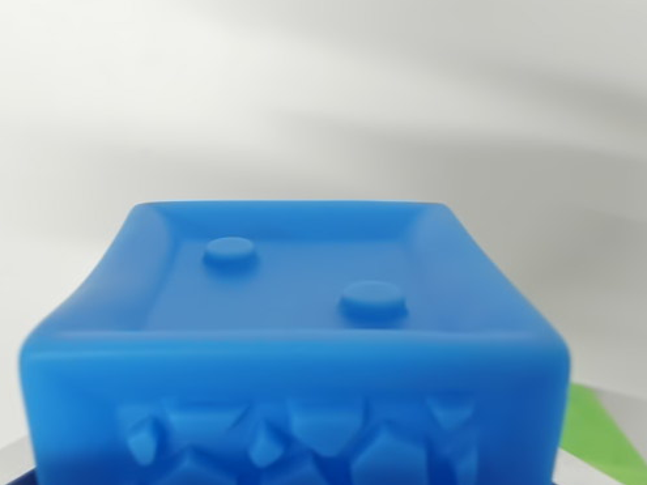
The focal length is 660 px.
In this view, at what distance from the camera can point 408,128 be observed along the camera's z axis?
0.223 m

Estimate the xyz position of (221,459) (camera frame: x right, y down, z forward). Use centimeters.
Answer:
(-1.1, 2.4, 7.4)

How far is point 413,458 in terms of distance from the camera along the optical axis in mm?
74

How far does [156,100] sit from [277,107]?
41 millimetres

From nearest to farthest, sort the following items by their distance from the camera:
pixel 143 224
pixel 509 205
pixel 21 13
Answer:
1. pixel 143 224
2. pixel 21 13
3. pixel 509 205

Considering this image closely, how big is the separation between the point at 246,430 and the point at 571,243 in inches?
7.55

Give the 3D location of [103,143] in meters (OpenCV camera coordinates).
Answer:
(-0.075, -0.034, 0.222)

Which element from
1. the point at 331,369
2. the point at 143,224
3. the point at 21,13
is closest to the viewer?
the point at 331,369

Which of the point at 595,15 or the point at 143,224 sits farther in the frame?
the point at 595,15

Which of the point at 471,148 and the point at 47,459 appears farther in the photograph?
the point at 471,148

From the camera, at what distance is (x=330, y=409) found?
7.2cm

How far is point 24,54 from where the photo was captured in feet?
0.698

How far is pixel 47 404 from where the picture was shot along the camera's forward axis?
2.78 inches

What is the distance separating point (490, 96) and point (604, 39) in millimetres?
39

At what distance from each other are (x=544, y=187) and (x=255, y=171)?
0.100m

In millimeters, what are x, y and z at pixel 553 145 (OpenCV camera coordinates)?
(78, -33, 226)

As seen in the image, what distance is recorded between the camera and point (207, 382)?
70 millimetres

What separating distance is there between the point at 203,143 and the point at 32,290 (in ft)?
0.276

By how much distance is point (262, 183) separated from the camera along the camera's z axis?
22.8 centimetres

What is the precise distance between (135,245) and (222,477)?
0.122 feet

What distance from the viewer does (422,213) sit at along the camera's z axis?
4.45 inches

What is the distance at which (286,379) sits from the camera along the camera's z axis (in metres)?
0.071

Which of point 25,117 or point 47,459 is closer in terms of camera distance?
point 47,459
